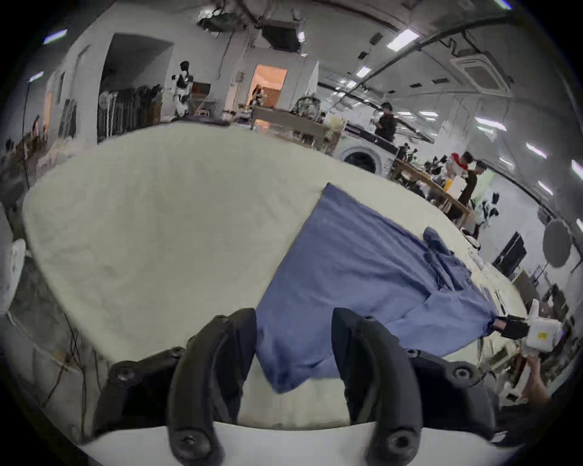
Q: how far is pixel x=174, y=107 from pixel x=345, y=196 in real life
[metres]
A: 4.07
Q: In this picture, how far from the camera is pixel x=407, y=216? [metres]
A: 0.58
Q: Checking: how far is pixel x=407, y=167 from my camera right now? [metres]
A: 1.43
